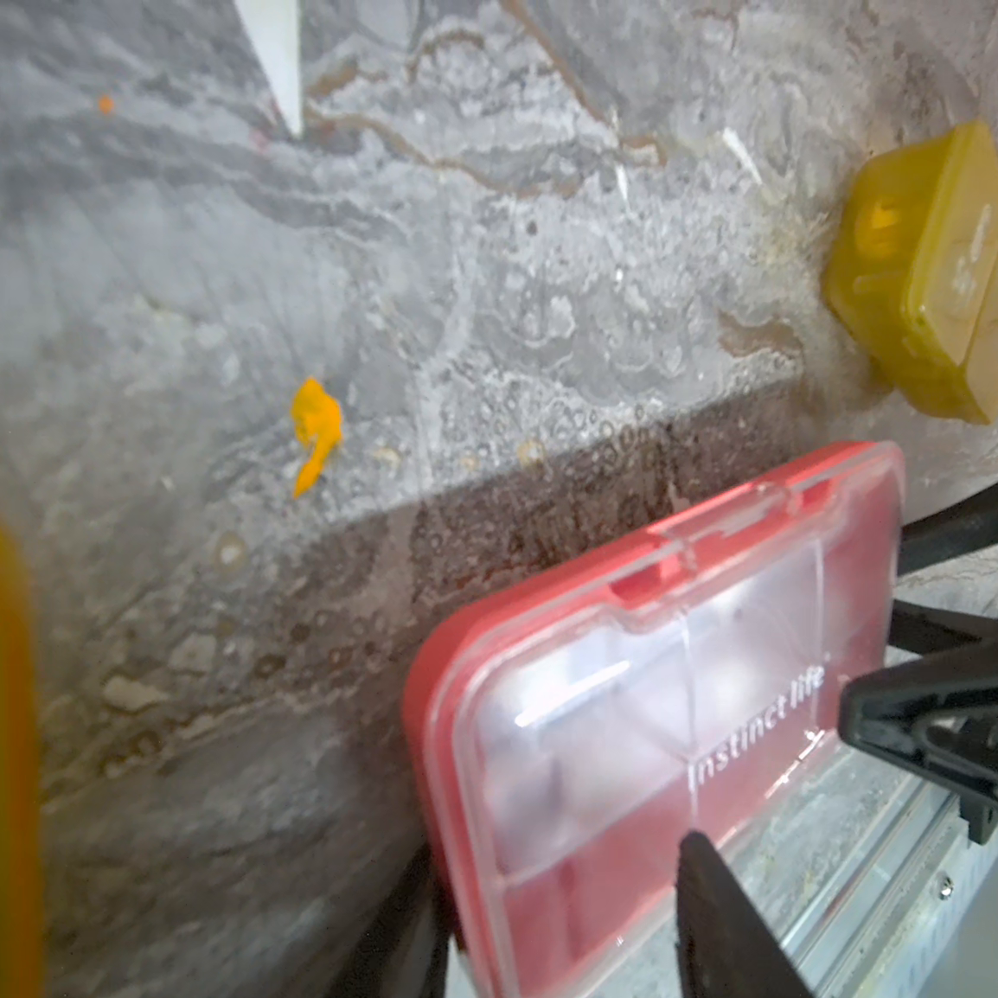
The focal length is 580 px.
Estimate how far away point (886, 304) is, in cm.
12.1
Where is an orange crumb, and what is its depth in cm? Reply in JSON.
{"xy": [313, 432], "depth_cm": 7.3}
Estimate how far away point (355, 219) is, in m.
0.072
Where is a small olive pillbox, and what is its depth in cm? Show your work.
Position in the image: (932, 270)
Edge pixels: (887, 152), (975, 423)
Span in pixels = sqrt((975 - 887)^2 + (423 - 152)^2) = 285 px
Actual span: about 6.3 cm
Depth = focal length * actual span / span in pixels = 580 * 6.3 / 285 = 12.8 cm
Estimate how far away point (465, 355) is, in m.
0.084
